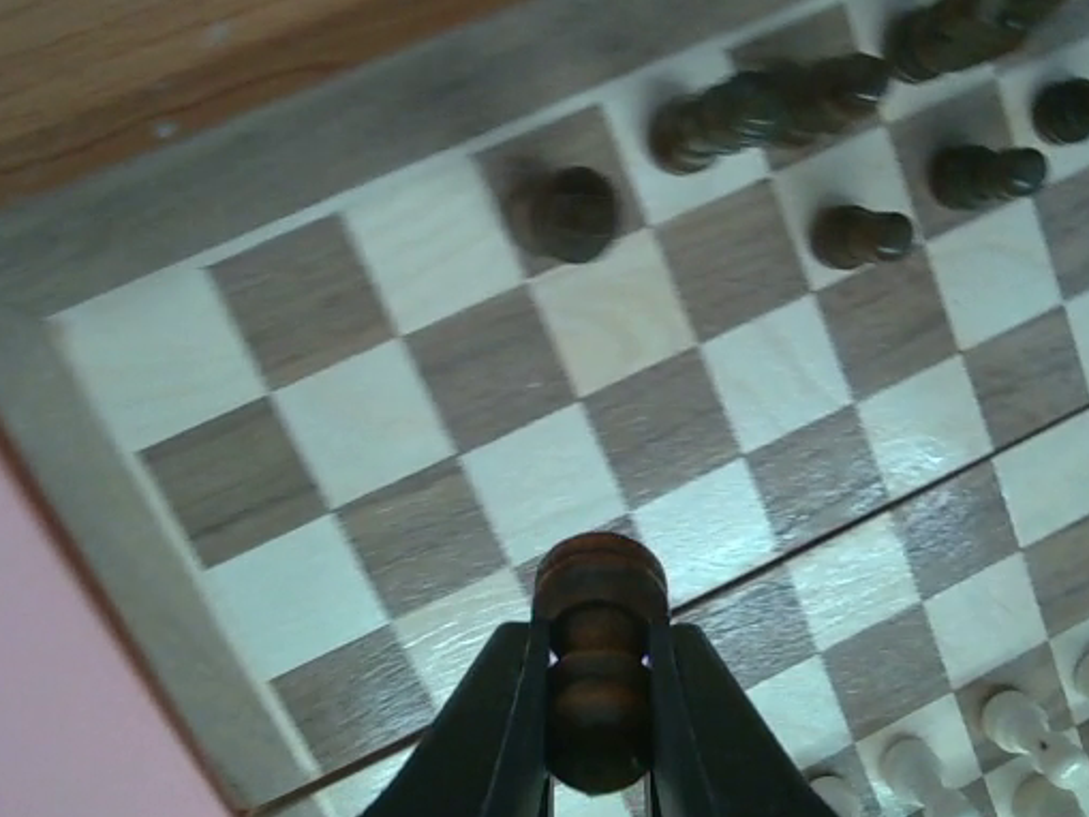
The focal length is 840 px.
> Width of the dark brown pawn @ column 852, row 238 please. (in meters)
Best guess: 0.012 meters.
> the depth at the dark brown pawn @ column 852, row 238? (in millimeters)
Its depth is about 178 millimeters.
